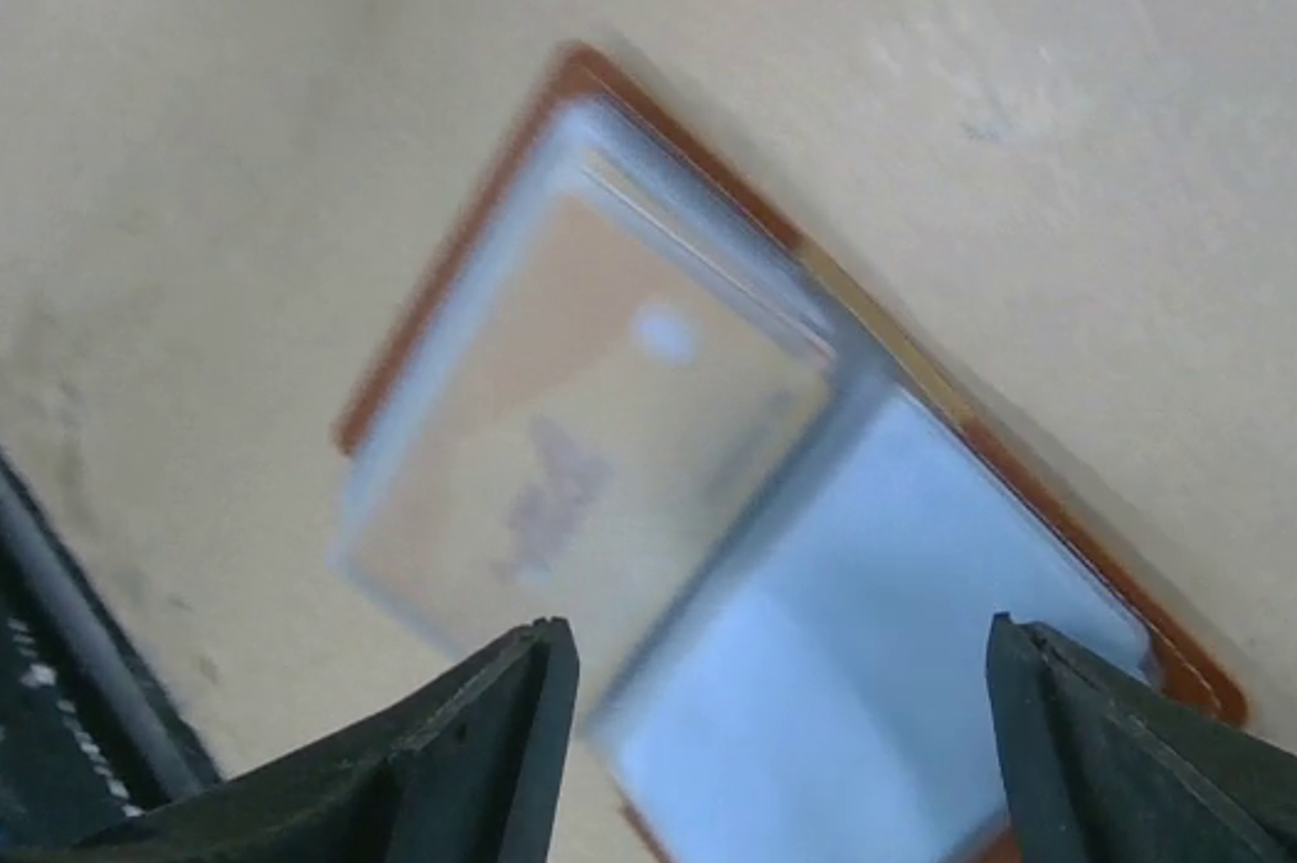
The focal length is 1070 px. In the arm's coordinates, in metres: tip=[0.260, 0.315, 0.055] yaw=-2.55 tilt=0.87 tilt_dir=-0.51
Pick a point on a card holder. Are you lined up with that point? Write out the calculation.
Card holder: at (620, 292)
Where the gripper would land if it went straight down: (860, 562)
Gap right in the image ≈ -0.035 m
Gap up in the image ≈ 0.043 m
Image right, in the arm's axes = (cos(yaw), sin(yaw)) = (cos(-2.55), sin(-2.55)) = (-0.830, -0.558)
Image up, in the arm's axes = (-sin(yaw), cos(yaw)) = (0.558, -0.830)
Move = gap right × image right + gap up × image up = -0.035 × (-0.830, -0.558) + 0.043 × (0.558, -0.830) = (0.053, -0.016) m
Target = tip + move = (0.260, 0.315) + (0.053, -0.016) = (0.313, 0.299) m
Distance to move = √(0.053² + (-0.016)²) = 0.055 m
Lined up (within 0.02 m)? 0.055 ≥ 0.02, so no
